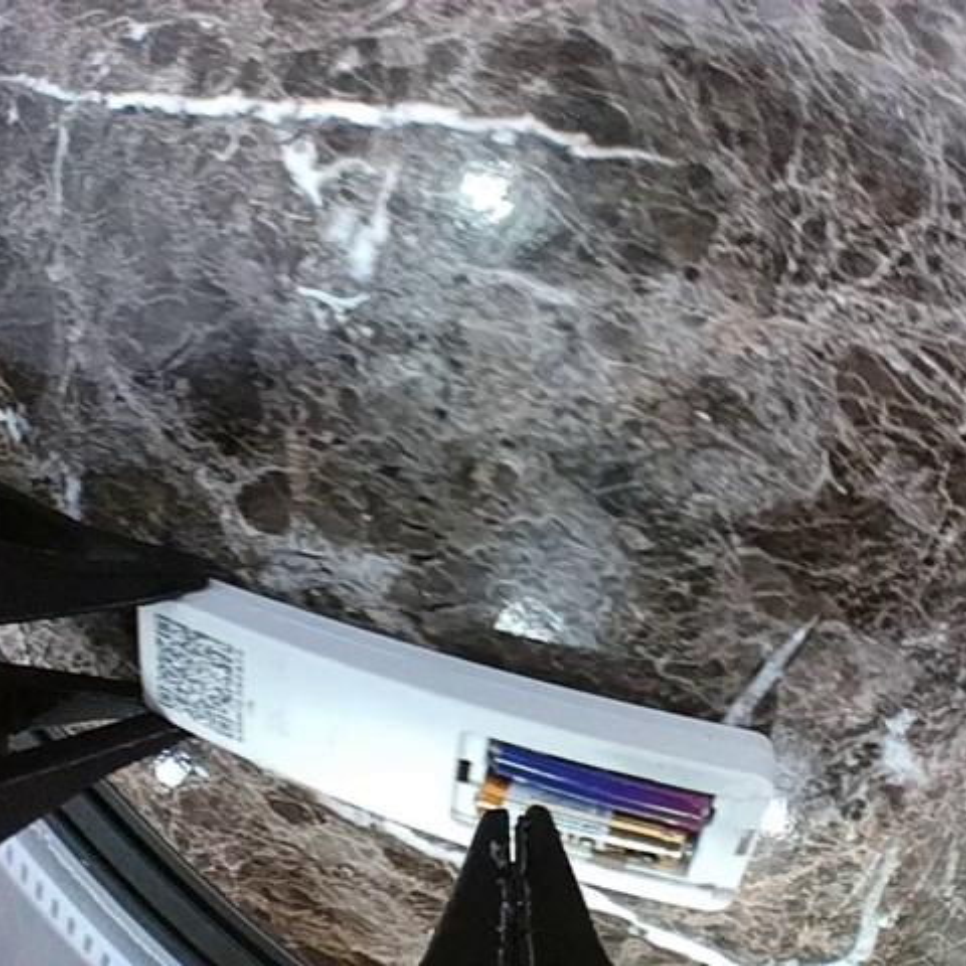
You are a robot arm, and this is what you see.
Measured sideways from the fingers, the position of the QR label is 0.07 m to the left.
